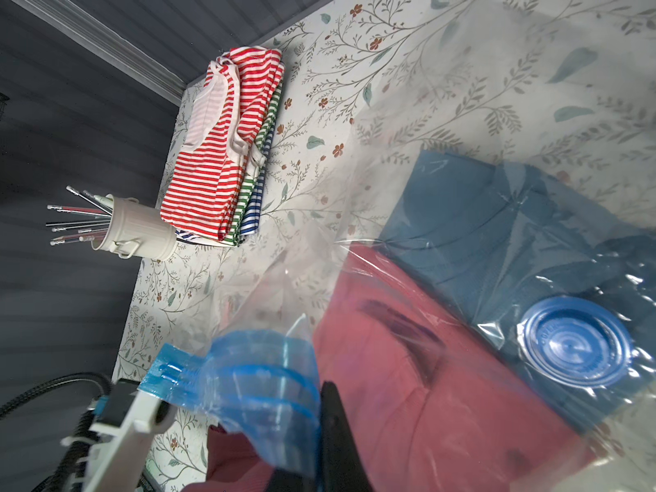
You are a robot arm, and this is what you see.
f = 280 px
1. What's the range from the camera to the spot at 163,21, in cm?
Estimated at 53.2cm.
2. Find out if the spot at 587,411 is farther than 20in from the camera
No.
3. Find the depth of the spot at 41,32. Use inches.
It's about 20.0in away.
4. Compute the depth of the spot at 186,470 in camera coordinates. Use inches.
The spot at 186,470 sits about 15.1in away.
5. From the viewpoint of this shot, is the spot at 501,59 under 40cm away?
Yes.
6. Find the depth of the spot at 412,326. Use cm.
Around 23.5cm.
